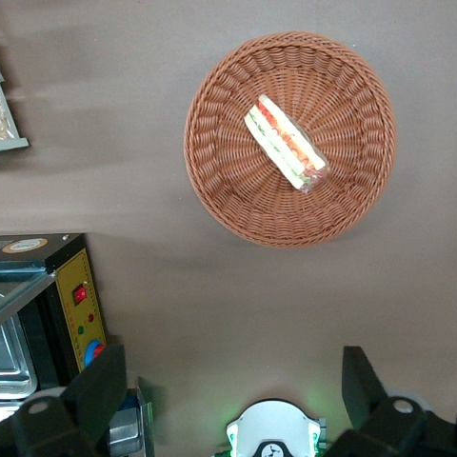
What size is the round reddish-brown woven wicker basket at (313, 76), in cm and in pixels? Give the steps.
Physical span ≈ 29.0 cm
Opposite edges: (289, 32), (289, 246)
Span in pixels = 246 − 32 = 214 px
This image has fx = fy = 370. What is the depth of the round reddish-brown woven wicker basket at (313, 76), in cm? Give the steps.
Distance from the camera = focal length × physical span / span in pixels = 370 × 29.0 / 214 = 50.1 cm
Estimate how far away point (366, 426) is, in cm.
9.6
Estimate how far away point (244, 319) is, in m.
0.670
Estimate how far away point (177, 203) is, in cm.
60.1
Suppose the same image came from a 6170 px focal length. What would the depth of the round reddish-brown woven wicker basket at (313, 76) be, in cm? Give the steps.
Distance from the camera = focal length × physical span / span in pixels = 6170 × 29.0 / 214 = 836.1 cm
